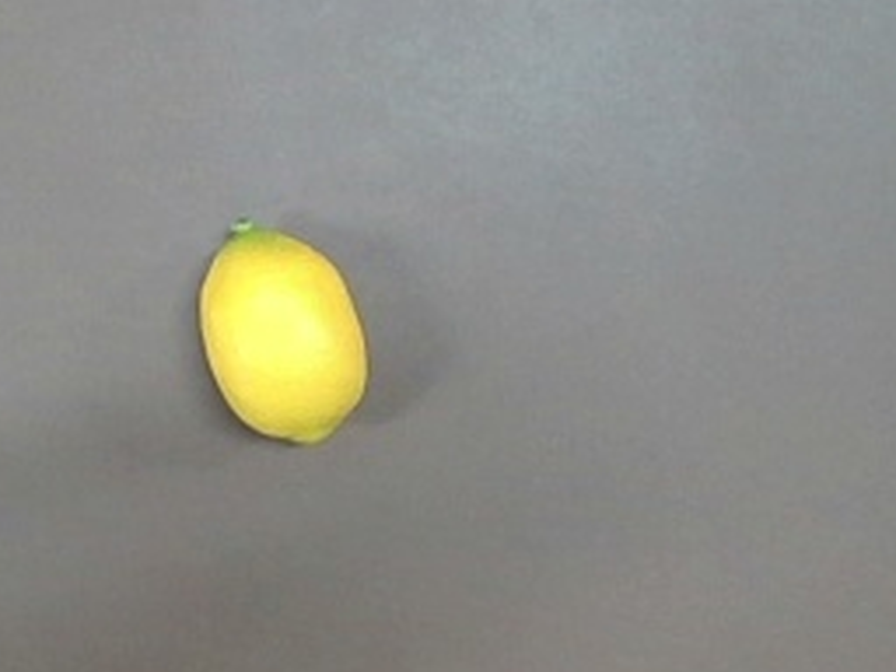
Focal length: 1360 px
1. would the lemon be more than 0.091 metres across
Reply YES or NO.
NO
2. Could you tell me how long the lemon is in the real world?
Around 0.093 metres, longest side.
